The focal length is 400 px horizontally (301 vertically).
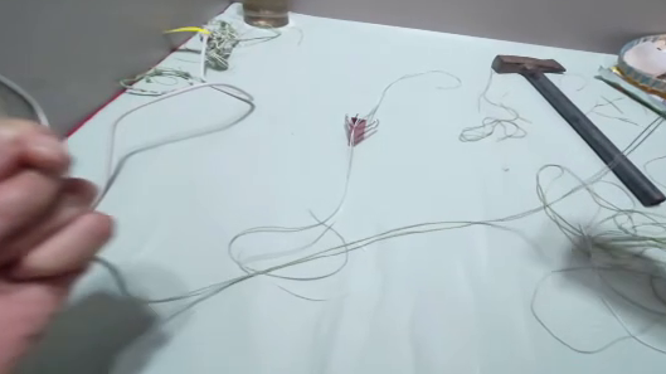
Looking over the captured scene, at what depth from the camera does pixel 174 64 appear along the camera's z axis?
468 mm

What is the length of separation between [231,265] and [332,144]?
16.4 centimetres

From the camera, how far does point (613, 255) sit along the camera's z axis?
30.8cm

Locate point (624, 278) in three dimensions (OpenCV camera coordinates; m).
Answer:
(0.233, 0.099, 0.295)

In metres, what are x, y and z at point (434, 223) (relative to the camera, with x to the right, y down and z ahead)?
(0.086, 0.040, 0.326)

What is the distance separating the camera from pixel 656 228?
32.5 cm

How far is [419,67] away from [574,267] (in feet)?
1.186

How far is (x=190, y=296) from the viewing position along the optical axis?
29.3cm

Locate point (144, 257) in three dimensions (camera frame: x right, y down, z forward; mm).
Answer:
(-123, 61, 314)

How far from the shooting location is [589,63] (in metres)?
0.519

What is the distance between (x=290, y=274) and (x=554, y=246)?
0.211 meters

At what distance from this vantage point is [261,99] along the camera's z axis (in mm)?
435

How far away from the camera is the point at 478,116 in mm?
426

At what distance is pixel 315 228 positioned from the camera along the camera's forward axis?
0.326 m

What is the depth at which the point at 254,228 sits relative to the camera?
326mm
